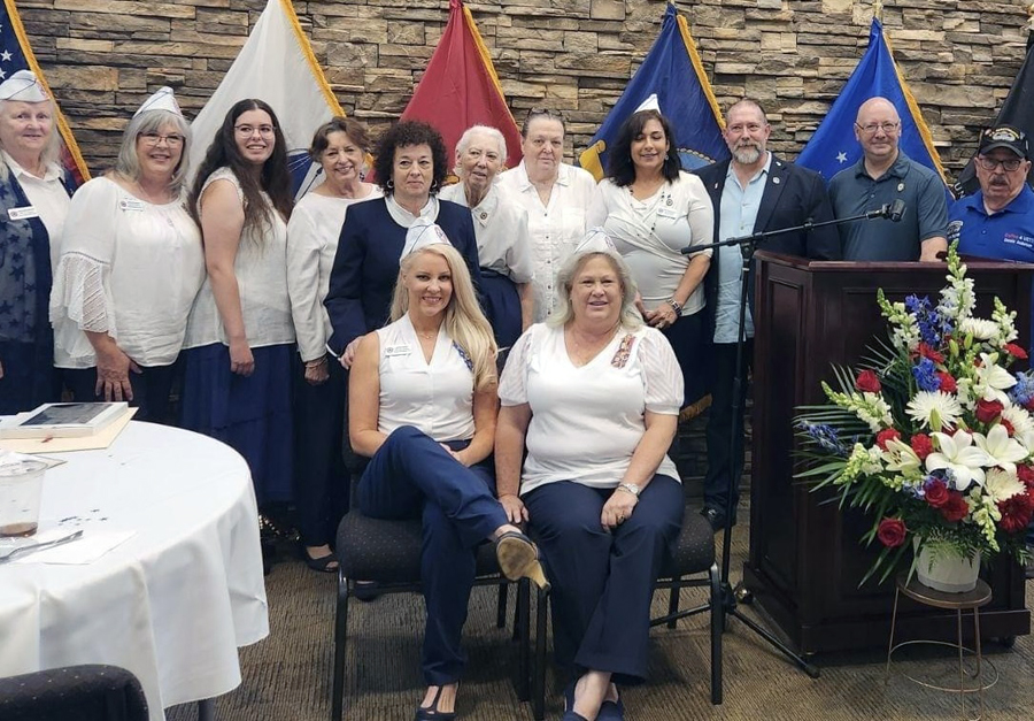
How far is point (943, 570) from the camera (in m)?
2.123
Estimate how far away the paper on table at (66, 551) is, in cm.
131.7
